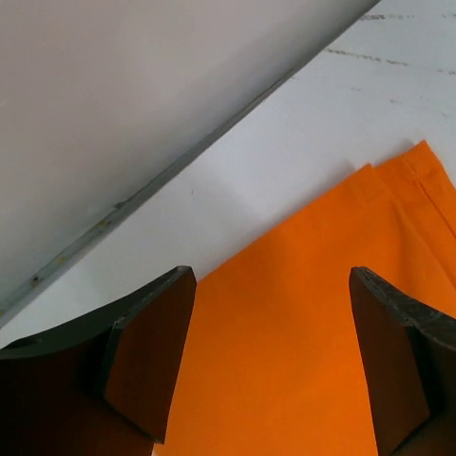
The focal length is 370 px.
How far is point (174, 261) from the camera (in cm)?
25.8
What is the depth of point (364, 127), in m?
0.256
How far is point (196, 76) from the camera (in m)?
0.222
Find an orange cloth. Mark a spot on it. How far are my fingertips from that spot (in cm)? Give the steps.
Where the fingertips would meet: at (269, 273), depth ≈ 14.9 cm
Orange cloth: at (272, 382), depth ≈ 24.1 cm
Ahead = object depth − fingertip depth = 24.1 − 14.9 = 9.2 cm
Right of the fingertips ≈ -0.2 cm
Down from the fingertips ≈ 8.1 cm
Straight-line distance = √(ahead² + right² + down²) = √(9.2² + (-0.2)² + 8.1²) = 12.3 cm
